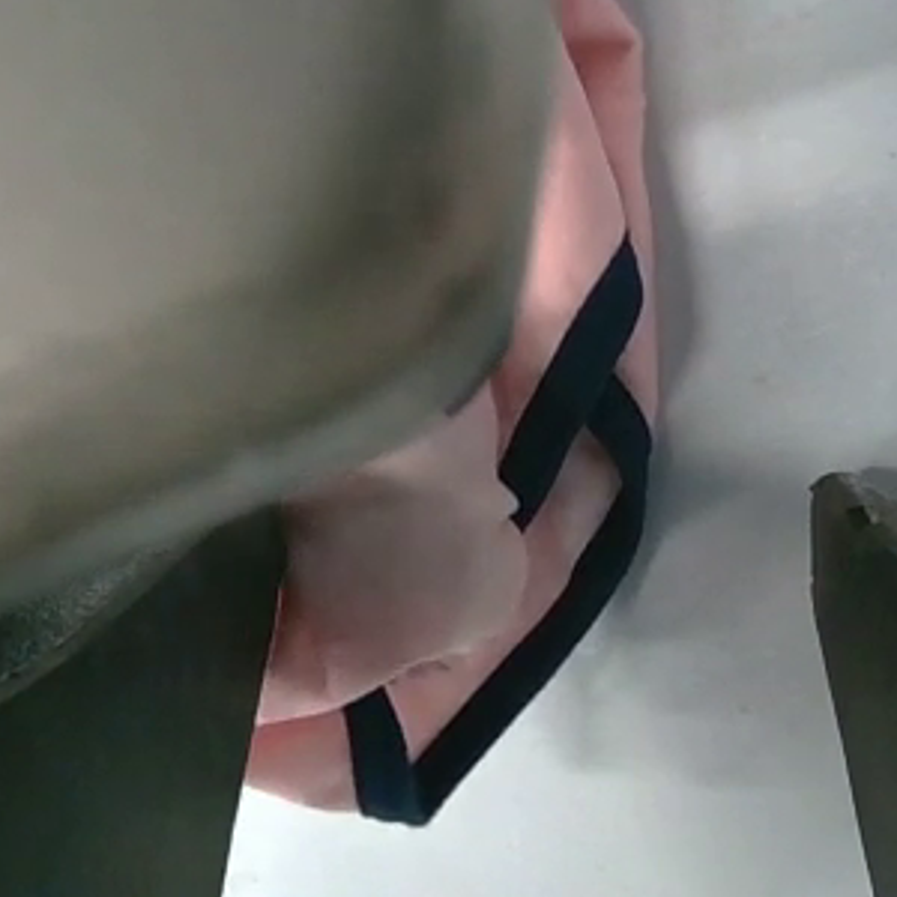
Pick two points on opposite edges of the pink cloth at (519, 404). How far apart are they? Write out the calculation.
Physical size ≈ 9.9 cm
Edges: (329, 806), (642, 147)
Size in the image = √((642 − 329)² + (806 − 147)²) = 730 px
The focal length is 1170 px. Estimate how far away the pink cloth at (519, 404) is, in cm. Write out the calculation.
Depth = focal length × physical size / size in the image = 1170 × 9.9 / 730 = 15.9 cm
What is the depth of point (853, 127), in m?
0.146
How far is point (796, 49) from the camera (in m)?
0.150
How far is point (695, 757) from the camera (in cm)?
17.3
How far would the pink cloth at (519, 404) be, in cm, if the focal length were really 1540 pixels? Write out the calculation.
Depth = focal length × physical size / size in the image = 1540 × 9.9 / 730 = 20.9 cm
